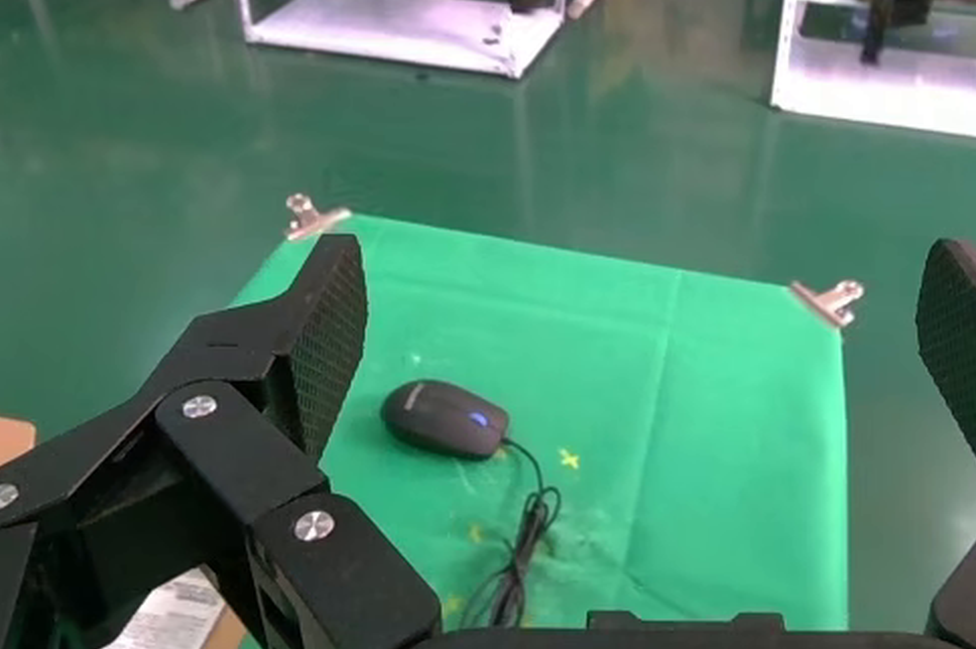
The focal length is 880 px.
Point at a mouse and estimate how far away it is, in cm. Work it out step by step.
Position in the image: (434, 412)
Opposite edges: (385, 401), (505, 437)
Apparent size = √((505 - 385)² + (437 - 401)²) = 125 px
Physical size ≈ 9.5 cm
Depth = focal length × physical size / apparent size = 880 × 9.5 / 125 = 66.9 cm
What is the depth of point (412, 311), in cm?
78.3
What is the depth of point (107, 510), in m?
0.095
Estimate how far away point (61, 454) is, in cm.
9.8
